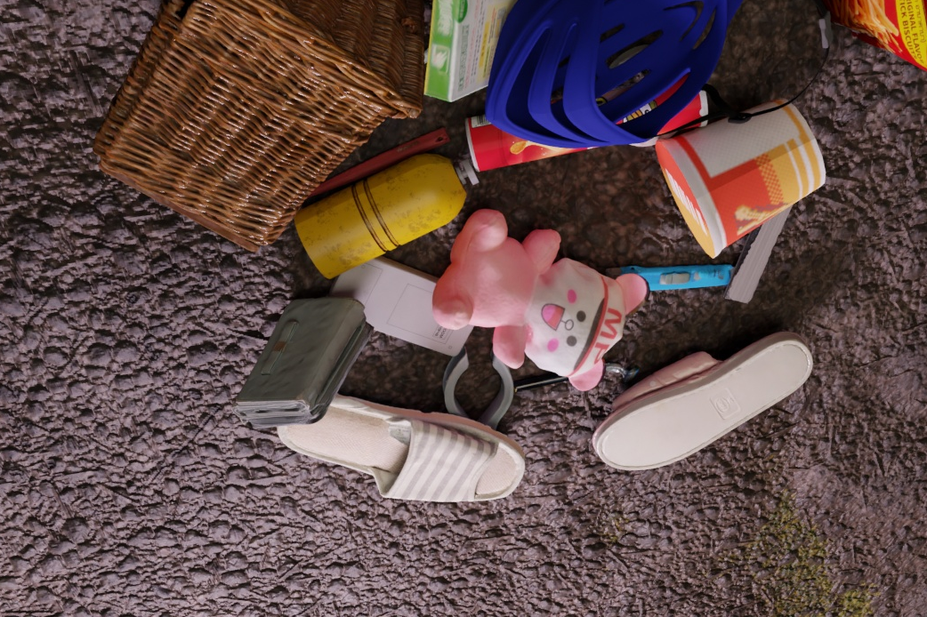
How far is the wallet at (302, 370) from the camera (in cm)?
76.3
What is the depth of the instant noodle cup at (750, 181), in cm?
78.0
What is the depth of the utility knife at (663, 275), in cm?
89.5
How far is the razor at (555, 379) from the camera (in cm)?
92.5
